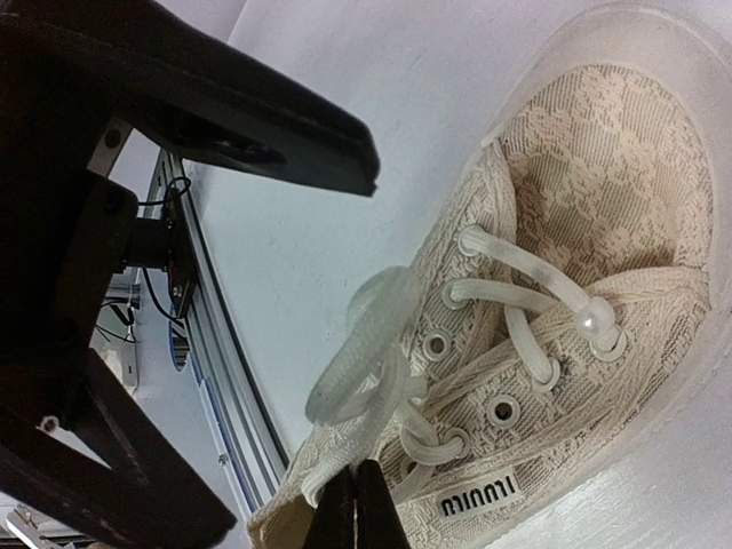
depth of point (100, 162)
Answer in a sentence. Point (100, 162) lies at roughly 9.7 cm from the camera.
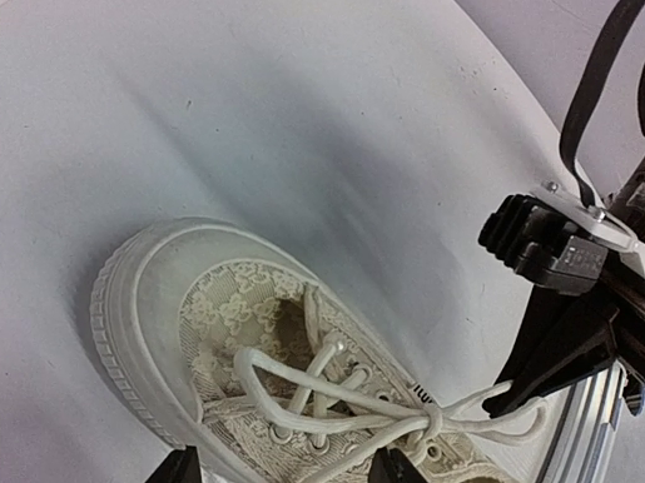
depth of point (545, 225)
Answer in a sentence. Point (545, 225) lies at roughly 13.3 cm from the camera.
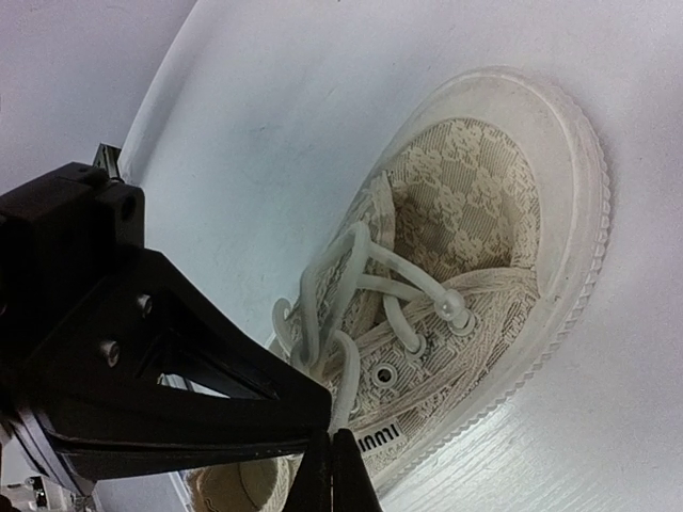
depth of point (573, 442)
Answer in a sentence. Point (573, 442) lies at roughly 11.7 cm from the camera.
